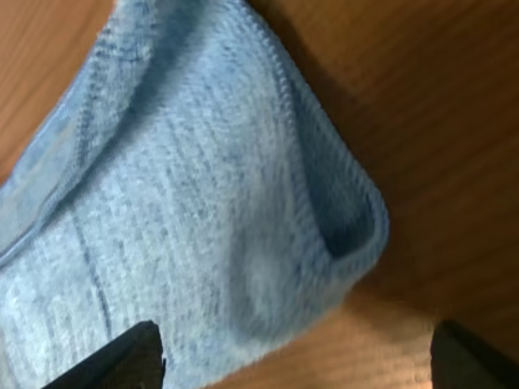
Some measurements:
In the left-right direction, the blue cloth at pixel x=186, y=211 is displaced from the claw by 1.4 inches to the left.
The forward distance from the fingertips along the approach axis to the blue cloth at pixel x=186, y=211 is 2.1 inches.
